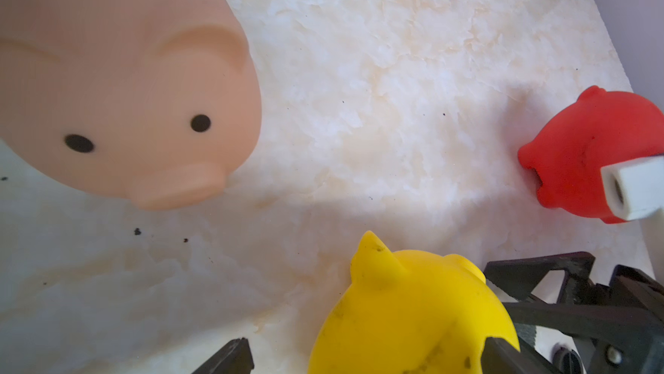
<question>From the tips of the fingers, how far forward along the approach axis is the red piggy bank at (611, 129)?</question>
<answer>approx. 0.164 m</answer>
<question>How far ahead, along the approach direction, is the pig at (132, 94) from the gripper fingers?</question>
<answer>approx. 0.029 m</answer>
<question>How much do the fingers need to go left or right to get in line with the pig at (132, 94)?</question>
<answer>0.077 m left</answer>
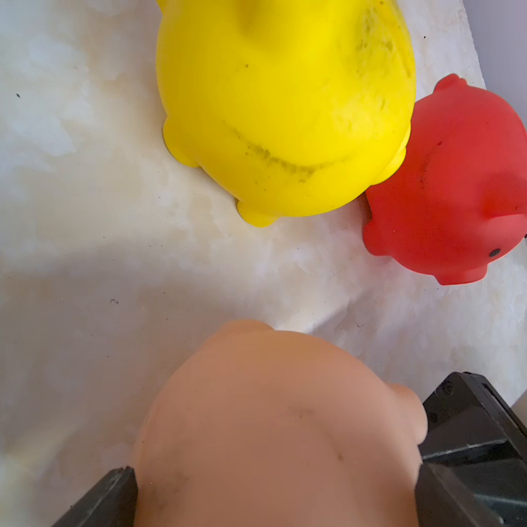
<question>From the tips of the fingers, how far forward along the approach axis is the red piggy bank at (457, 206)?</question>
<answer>approx. 0.144 m</answer>
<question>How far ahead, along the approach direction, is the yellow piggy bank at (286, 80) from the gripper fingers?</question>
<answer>approx. 0.069 m</answer>
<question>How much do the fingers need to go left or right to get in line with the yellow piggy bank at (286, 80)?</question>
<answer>0.005 m right</answer>
